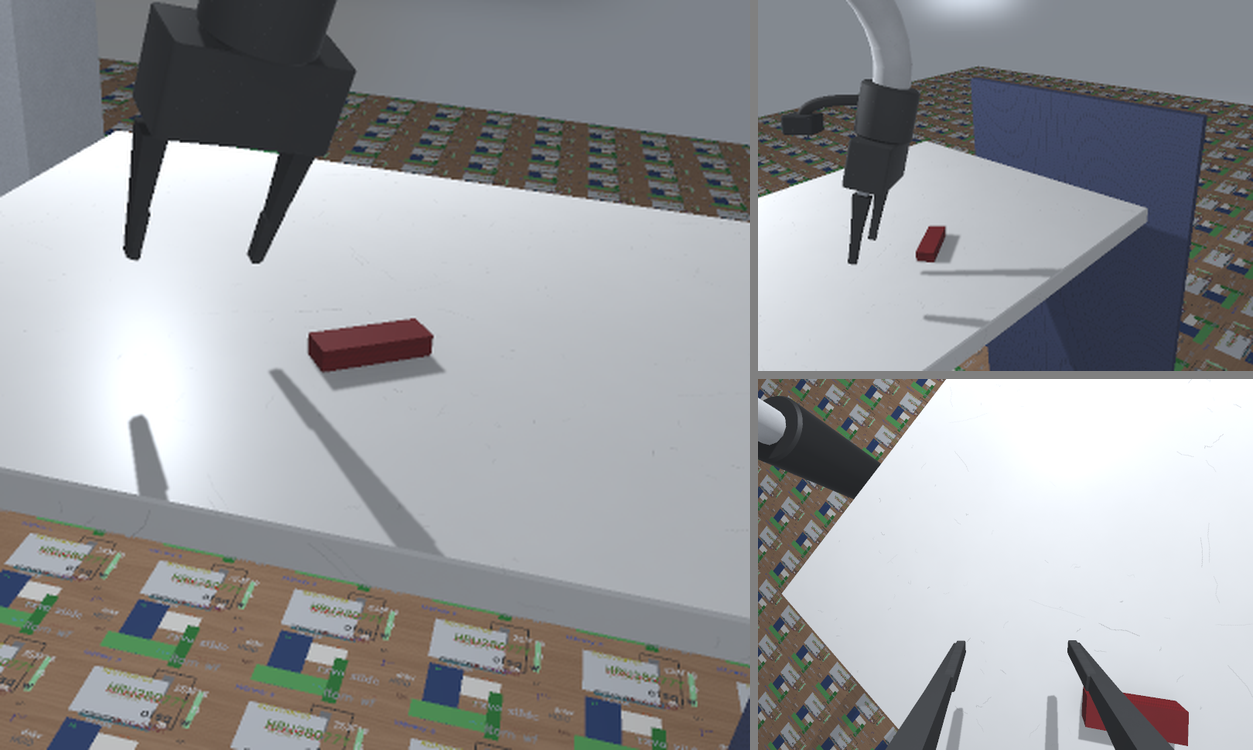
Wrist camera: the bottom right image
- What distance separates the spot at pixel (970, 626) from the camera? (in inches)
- around 8.8 inches
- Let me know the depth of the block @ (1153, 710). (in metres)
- around 0.176 metres
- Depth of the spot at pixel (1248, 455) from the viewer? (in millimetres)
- around 190 millimetres
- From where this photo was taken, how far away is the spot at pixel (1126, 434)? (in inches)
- around 8.2 inches
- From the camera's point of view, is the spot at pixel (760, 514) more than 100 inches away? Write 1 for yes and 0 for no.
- 0
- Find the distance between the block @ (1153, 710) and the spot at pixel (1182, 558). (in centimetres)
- around 14.1 centimetres
